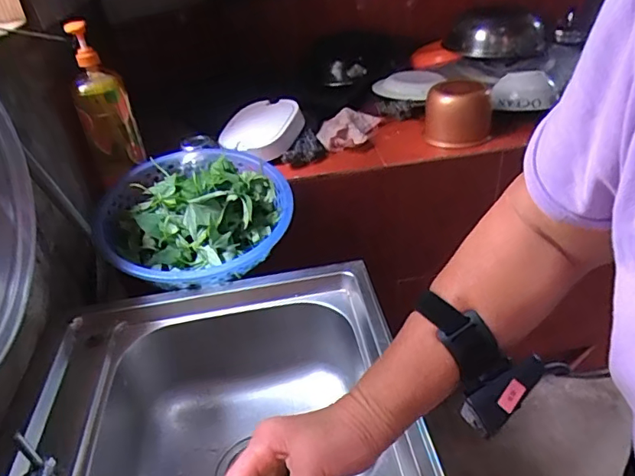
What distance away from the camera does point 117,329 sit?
0.696 metres

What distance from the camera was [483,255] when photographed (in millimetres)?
408

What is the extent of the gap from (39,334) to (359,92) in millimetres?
962

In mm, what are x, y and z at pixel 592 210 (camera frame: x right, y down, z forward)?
(169, -17, 314)

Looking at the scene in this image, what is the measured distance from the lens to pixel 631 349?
0.264 m

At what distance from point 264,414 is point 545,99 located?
865mm

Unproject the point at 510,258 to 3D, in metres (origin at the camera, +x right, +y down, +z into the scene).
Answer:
(0.151, 0.016, 0.400)

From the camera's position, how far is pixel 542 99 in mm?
1085

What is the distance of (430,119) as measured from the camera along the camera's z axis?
1.030 metres

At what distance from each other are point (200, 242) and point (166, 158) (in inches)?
7.86

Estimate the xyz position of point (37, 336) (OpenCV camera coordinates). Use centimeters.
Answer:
(-36.8, 12.9, 67.0)

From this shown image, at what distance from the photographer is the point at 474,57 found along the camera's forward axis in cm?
137.6

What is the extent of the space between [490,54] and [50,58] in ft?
3.532

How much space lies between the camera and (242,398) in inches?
29.83

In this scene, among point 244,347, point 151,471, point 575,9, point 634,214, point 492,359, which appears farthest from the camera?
point 575,9

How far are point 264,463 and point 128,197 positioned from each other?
1.922ft

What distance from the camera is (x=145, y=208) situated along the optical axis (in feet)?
2.630

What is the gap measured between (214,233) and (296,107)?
1.356ft

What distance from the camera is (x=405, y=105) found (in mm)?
1164

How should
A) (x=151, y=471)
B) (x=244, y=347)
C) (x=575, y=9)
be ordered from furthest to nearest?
(x=575, y=9) → (x=244, y=347) → (x=151, y=471)

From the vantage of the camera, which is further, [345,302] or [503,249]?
[345,302]

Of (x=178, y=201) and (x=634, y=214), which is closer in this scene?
(x=634, y=214)
